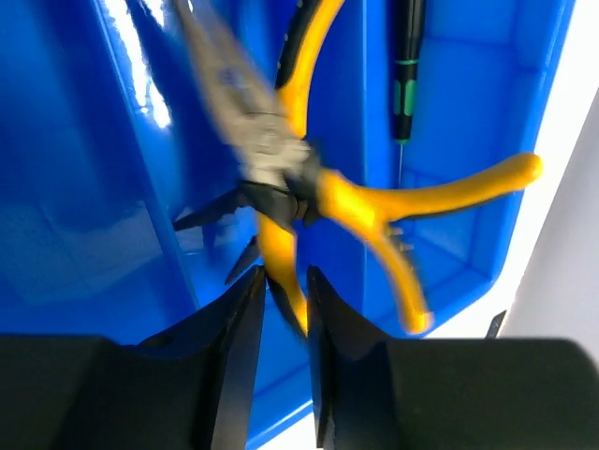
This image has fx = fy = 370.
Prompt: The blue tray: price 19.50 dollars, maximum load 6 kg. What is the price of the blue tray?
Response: The blue tray's price is 19.50 dollars.

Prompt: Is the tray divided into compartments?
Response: Yes, it has raised dividers.

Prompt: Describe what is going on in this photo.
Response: A dark gripper is positioned over a glossy blue tray divided into compartments. Hand tools with yellow and black handles lie in and across the tray, and a black and green tool with a thin metal shaft sits in another compartment. The surface around the tray is white.

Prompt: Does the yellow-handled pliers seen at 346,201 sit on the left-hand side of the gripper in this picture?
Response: nope

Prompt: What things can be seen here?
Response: Blue tray, yellow-handled pliers, black and green tool, gripper fingers

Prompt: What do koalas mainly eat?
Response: Eucalyptus leaves

